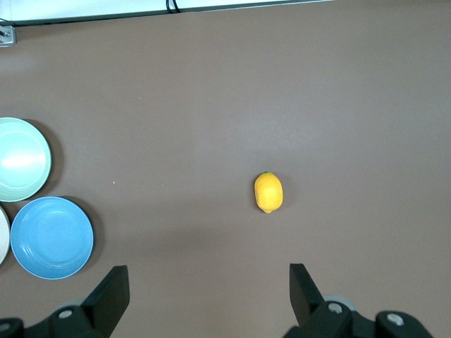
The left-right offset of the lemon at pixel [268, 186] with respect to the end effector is 10.6 centimetres to the right.
